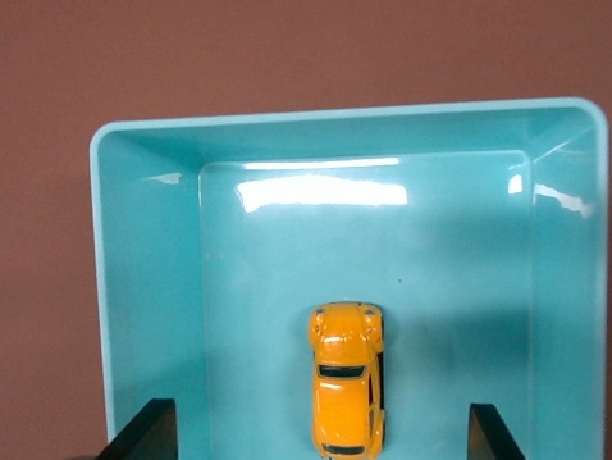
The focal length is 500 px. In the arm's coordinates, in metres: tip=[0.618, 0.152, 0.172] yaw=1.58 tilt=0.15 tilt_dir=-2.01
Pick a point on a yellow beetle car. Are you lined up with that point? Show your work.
Yellow beetle car: pixel (343, 328)
Spot straight below the gripper: (369, 340)
Error right in the image ≈ -0.016 m
Error up in the image ≈ 0.007 m
Image right, in the arm's axes = (cos(yaw), sin(yaw)) = (cos(1.58), sin(1.58)) = (-0.009, 1.000)
Image up, in the arm's axes = (-sin(yaw), cos(yaw)) = (-1.000, -0.009)
Move = error right × image right + error up × image up = -0.016 × (-0.009, 1.000) + 0.007 × (-1.000, -0.009) = (-0.007, -0.016) m
New position = tip + move = (0.618, 0.152) + (-0.007, -0.016) = (0.611, 0.136) m
Distance to move = √((-0.007)² + (-0.016)²) = 0.017 m
Lined up (within 0.02 m)? 0.017 < 0.02, so yes
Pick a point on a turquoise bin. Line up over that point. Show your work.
Turquoise bin: pixel (451, 215)
Spot straight below the gripper: (369, 340)
Error right in the image ≈ 0.051 m
Error up in the image ≈ 0.076 m
Image right, in the arm's axes = (cos(yaw), sin(yaw)) = (cos(1.58), sin(1.58)) = (-0.009, 1.000)
Image up, in the arm's axes = (-sin(yaw), cos(yaw)) = (-1.000, -0.009)
Move = error right × image right + error up × image up = 0.051 × (-0.009, 1.000) + 0.076 × (-1.000, -0.009) = (-0.076, 0.050) m
New position = tip + move = (0.618, 0.152) + (-0.076, 0.050) = (0.542, 0.202) m
Distance to move = √((-0.076)² + 0.050²) = 0.091 m
Lined up already (within 0.02 m)? 0.091 ≥ 0.02, so no
